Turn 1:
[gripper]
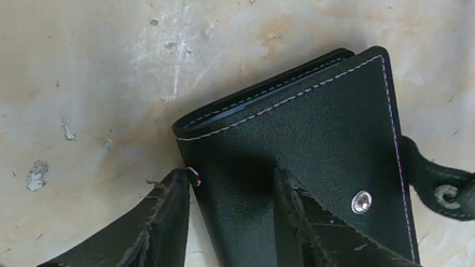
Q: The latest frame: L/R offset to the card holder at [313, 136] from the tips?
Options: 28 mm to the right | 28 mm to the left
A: 28 mm to the right
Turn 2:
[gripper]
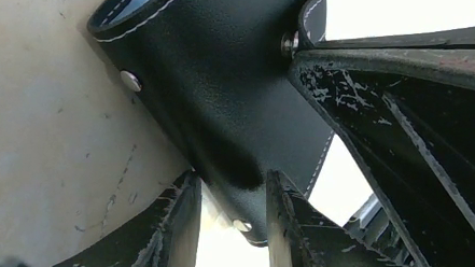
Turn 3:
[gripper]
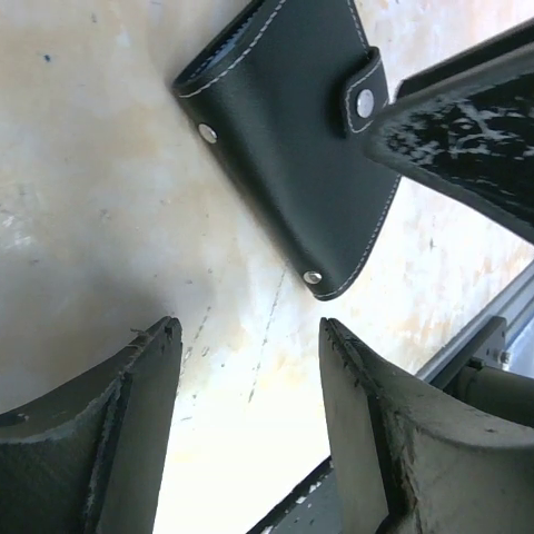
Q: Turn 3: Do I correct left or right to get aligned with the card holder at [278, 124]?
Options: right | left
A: right
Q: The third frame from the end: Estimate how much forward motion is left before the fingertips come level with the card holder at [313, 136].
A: 12 mm
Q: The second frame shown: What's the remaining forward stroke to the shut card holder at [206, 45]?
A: 14 mm
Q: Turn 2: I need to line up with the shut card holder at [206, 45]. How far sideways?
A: 6 mm to the left
